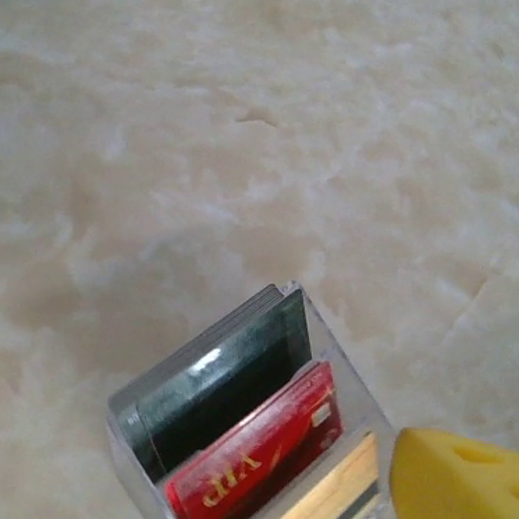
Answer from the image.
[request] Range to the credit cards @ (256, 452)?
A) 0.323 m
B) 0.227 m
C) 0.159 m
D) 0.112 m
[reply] B
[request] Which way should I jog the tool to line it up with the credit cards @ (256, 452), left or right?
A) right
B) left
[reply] A
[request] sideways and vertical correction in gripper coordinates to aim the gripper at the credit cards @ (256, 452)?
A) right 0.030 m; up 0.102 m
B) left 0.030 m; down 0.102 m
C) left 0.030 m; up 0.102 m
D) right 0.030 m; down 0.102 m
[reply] D
